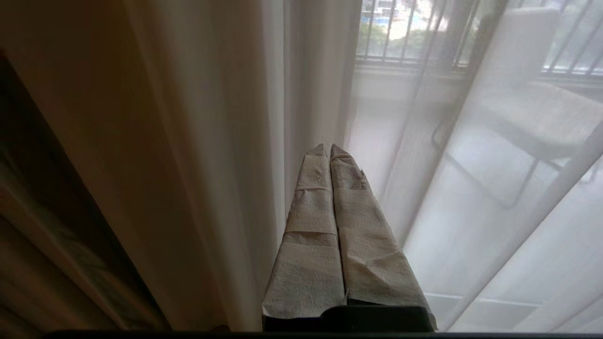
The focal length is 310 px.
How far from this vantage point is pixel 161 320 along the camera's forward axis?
0.84m

